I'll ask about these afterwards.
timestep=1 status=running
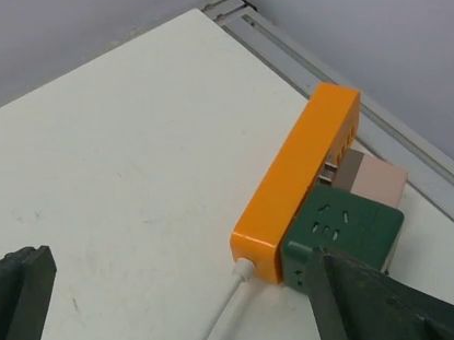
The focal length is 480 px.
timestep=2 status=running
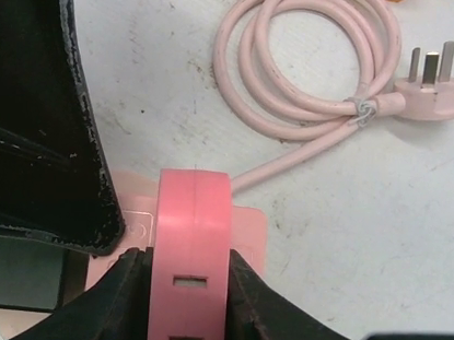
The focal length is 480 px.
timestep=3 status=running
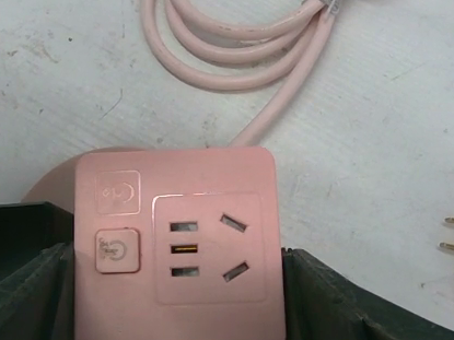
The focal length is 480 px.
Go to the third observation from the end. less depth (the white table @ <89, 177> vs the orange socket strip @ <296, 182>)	The orange socket strip
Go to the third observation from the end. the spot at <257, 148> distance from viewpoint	41 centimetres
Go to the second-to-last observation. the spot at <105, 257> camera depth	15 centimetres
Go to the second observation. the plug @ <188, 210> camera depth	10 centimetres
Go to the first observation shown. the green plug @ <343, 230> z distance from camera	28 centimetres
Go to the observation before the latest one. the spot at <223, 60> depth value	27 centimetres
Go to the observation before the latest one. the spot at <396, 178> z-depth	27 centimetres
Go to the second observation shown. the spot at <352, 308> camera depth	25 centimetres
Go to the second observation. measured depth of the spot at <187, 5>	28 centimetres
